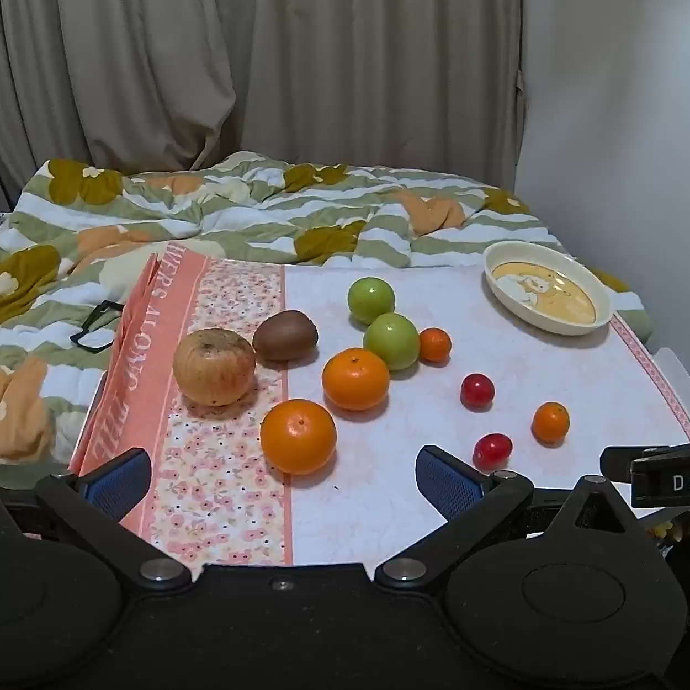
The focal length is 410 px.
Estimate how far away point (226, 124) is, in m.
1.35
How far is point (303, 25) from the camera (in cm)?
111.8
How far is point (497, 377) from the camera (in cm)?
38.8
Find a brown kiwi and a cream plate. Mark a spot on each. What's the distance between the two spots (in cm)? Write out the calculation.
Brown kiwi: at (284, 337), depth ≈ 39.7 cm
Cream plate: at (545, 287), depth ≈ 49.8 cm
Offset in the image plane ≈ 38.2 cm
Depth offset = 49.8 − 39.7 = 10.1 cm
Straight-line distance = √(offset in the image plane² + depth offset²) = √(38.2² + 10.1²) = 39.5 cm
